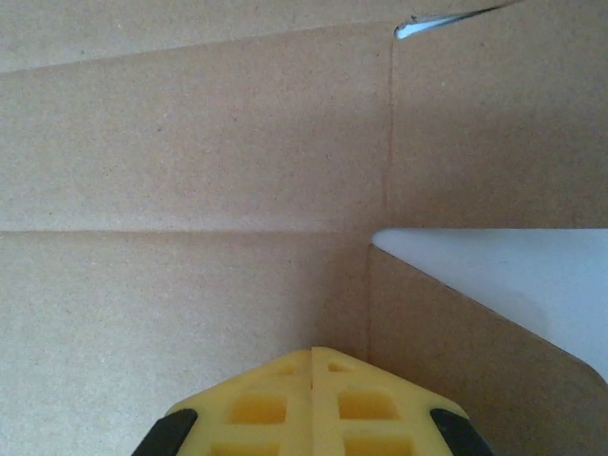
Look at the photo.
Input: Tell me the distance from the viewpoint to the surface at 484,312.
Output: ~8.6 cm
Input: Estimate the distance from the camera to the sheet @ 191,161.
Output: ~10.5 cm
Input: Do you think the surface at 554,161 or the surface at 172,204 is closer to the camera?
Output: The surface at 554,161
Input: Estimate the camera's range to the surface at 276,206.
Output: ~9.9 cm
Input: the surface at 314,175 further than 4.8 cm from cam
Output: Yes
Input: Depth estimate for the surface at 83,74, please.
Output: ~11.3 cm
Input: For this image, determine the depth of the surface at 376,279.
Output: ~9.3 cm
